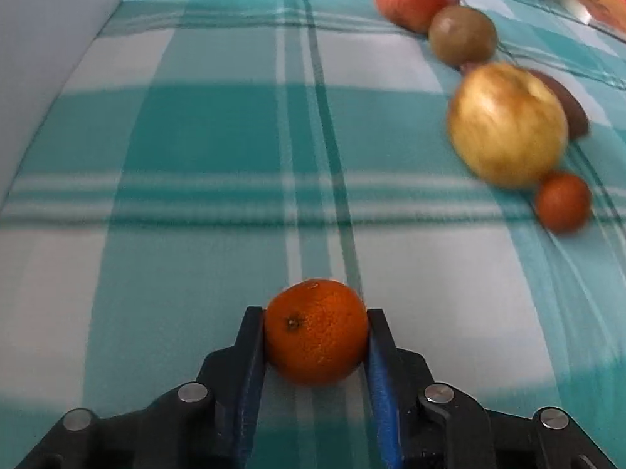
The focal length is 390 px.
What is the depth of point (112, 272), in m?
0.136
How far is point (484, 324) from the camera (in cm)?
14.0
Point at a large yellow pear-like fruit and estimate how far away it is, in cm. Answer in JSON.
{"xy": [507, 123], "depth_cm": 15.2}
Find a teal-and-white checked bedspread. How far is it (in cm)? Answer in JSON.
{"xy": [204, 158], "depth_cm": 17.5}
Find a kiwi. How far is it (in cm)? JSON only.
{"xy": [463, 34], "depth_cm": 22.1}
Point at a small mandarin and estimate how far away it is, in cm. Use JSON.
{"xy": [317, 338], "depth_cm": 10.4}
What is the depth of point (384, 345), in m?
0.099
